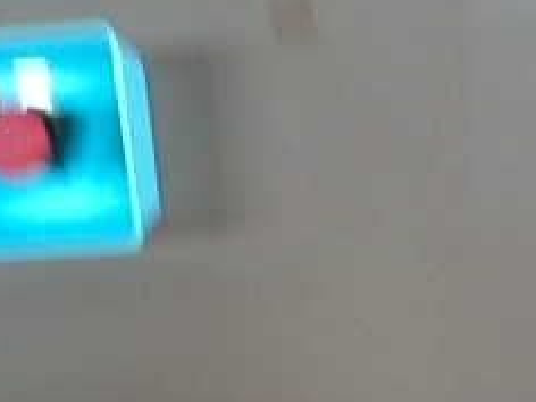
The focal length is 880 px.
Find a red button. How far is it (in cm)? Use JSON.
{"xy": [14, 141], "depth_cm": 44.6}
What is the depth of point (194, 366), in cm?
55.6
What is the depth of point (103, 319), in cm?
55.0
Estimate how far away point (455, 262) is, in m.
0.54
